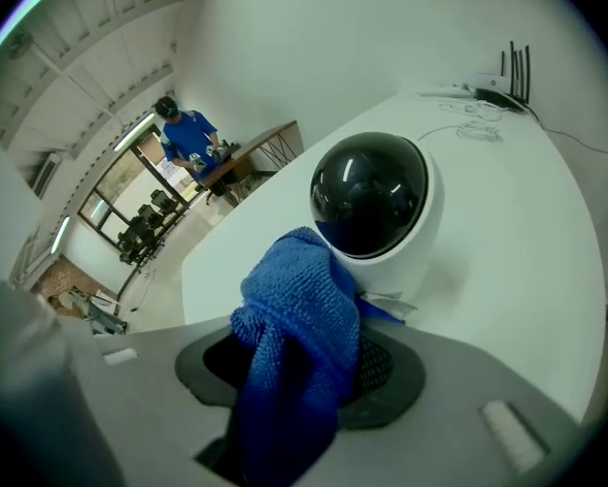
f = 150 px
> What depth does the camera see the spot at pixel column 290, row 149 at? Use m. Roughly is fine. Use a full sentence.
The estimated depth of the spot at pixel column 290, row 149 from the camera is 1.5 m.
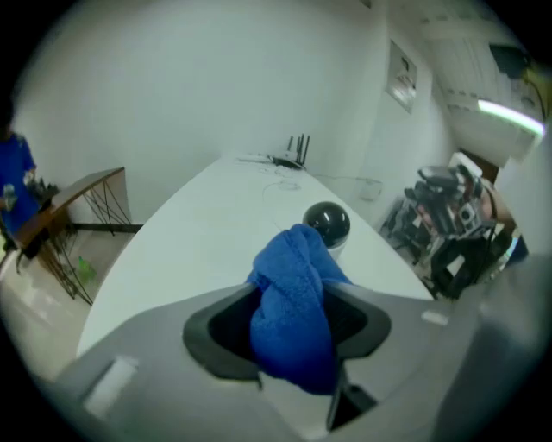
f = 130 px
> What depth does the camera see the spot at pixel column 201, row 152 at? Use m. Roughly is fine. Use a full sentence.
The estimated depth of the spot at pixel column 201, row 152 from the camera is 0.8 m.
